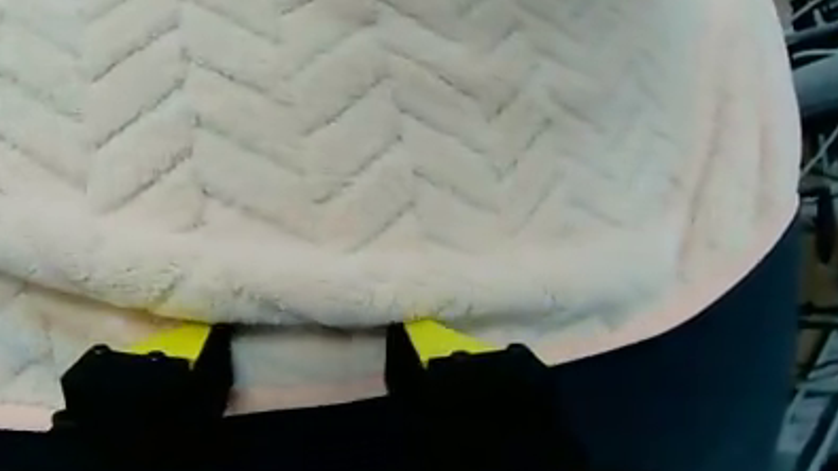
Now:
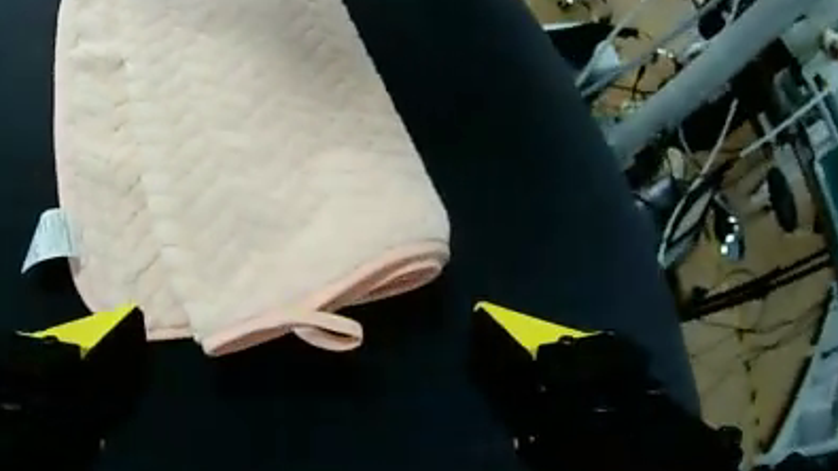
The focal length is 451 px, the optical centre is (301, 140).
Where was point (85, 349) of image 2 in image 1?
on the gripper
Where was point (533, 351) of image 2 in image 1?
on the gripper
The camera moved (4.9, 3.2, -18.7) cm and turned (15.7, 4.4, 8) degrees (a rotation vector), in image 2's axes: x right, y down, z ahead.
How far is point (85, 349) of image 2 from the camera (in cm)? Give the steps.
Same point in image 1: it moves with the camera, so can't triangulate
Depth ≈ 7.7 cm
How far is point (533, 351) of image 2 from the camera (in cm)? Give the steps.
Same point in image 1: it moves with the camera, so can't triangulate
Depth ≈ 7.5 cm
